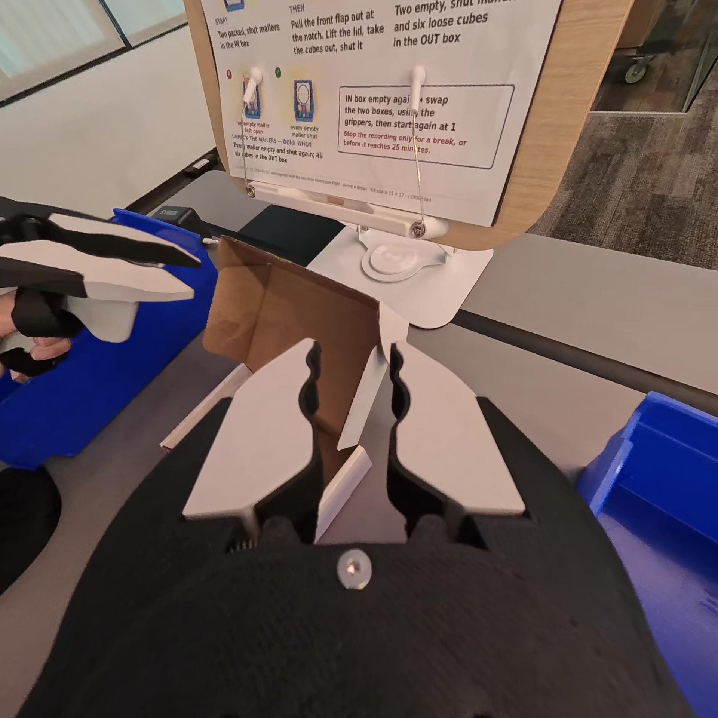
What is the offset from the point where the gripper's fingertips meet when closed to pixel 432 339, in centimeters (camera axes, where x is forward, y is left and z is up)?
(19.3, -8.4, 1.5)

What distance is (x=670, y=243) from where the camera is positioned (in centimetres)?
121.7

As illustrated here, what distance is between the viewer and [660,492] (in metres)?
0.21

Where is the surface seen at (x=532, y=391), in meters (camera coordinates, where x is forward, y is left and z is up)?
(0.285, -0.164, -0.031)

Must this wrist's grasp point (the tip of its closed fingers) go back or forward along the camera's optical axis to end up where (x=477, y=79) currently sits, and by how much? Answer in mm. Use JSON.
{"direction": "forward", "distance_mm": 31}

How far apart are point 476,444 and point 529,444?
0.045 ft

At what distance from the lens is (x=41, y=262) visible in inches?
6.47

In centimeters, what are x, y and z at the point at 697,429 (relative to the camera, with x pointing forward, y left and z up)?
(16.2, -18.2, -3.8)

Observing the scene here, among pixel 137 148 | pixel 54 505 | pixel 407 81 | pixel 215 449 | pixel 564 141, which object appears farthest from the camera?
pixel 137 148

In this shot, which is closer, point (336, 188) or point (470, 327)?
point (336, 188)

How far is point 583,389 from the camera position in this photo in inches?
10.90

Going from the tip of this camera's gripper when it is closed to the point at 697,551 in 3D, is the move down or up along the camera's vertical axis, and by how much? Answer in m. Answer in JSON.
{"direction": "down", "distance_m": 0.137}

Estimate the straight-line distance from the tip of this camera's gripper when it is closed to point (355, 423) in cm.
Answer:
7.6

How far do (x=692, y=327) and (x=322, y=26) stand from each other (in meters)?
0.41

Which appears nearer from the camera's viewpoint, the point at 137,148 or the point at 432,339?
the point at 432,339

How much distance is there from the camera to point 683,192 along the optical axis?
4.464ft

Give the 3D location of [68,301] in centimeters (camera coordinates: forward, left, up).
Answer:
(18.7, 18.0, 3.6)

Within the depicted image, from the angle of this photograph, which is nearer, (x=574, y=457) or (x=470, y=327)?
(x=574, y=457)

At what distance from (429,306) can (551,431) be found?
18.0 cm

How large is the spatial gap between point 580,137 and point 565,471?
2.33m

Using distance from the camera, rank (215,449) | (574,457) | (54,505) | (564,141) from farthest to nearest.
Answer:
(54,505), (574,457), (564,141), (215,449)

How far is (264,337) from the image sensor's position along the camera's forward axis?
0.922 ft

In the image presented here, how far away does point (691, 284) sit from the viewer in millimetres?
314

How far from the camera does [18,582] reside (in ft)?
0.92

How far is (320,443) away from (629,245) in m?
1.61

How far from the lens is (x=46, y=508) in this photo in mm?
302

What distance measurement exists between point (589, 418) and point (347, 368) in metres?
0.22
